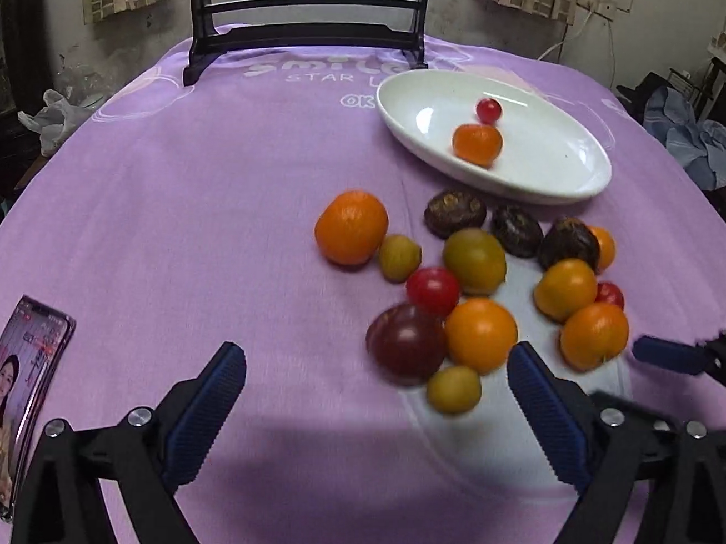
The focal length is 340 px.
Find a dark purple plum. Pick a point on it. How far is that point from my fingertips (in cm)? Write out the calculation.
Where the fingertips would meet: pixel (374, 343), depth ~ 13.1 cm
Dark purple plum: pixel (407, 344), depth ~ 14.7 cm
Ahead = object depth - fingertip depth = 14.7 - 13.1 = 1.6 cm
Right of the fingertips ~ 1.4 cm
Down from the fingertips ~ 0.5 cm
Straight-line distance = sqrt(ahead**2 + right**2 + down**2) = sqrt(1.6**2 + 1.4**2 + 0.5**2) = 2.2 cm
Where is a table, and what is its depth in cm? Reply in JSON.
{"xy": [170, 233], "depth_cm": 21.3}
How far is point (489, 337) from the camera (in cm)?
15.4
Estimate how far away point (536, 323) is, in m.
0.20
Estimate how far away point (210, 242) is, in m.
0.21
